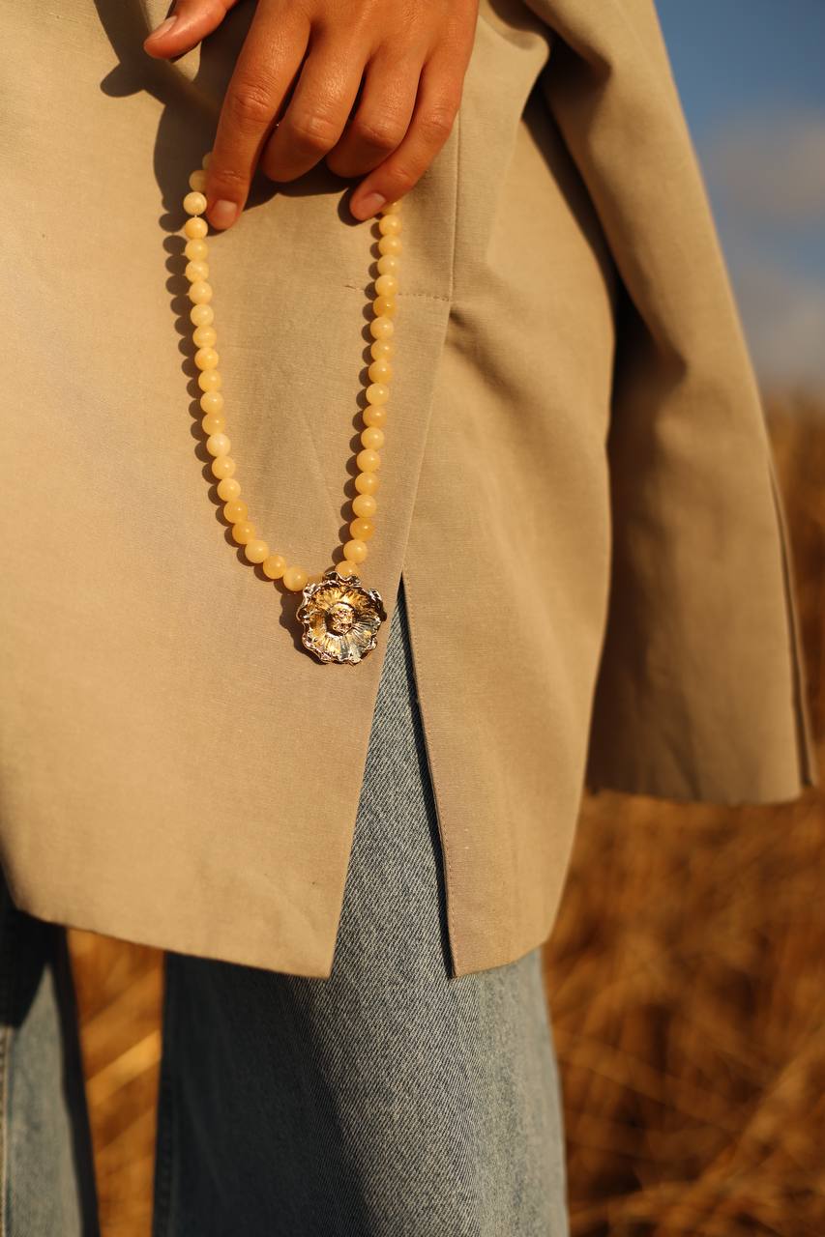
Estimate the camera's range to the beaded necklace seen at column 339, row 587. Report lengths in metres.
Around 0.650 metres
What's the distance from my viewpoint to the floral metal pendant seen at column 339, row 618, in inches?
Around 25.5 inches
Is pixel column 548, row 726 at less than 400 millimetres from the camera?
No
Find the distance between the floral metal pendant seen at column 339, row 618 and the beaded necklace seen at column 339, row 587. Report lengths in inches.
Around 0.5 inches
